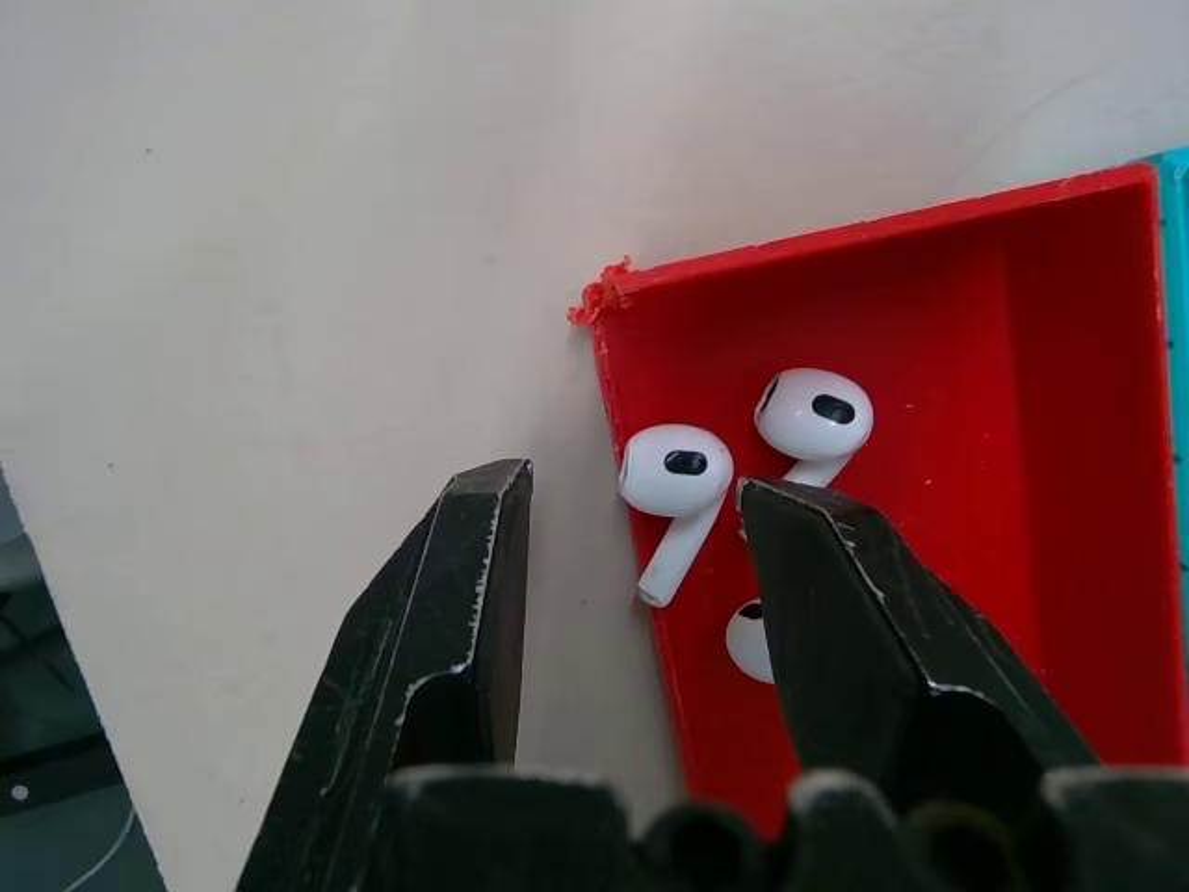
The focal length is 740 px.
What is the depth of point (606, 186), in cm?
11.1
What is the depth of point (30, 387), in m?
0.112
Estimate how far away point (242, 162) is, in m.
0.110
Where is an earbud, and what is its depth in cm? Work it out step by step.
Position in the image: (679, 469)
Endpoints: (620, 494), (708, 529)
Size in the image = sqrt((708 - 620)**2 + (529 - 494)**2) = 95 px
Physical size ~ 1.5 cm
Distance from the camera = focal length * physical size / size in the image = 740 * 1.5 / 95 = 11.7 cm
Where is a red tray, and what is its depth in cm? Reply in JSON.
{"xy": [996, 320], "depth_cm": 11.6}
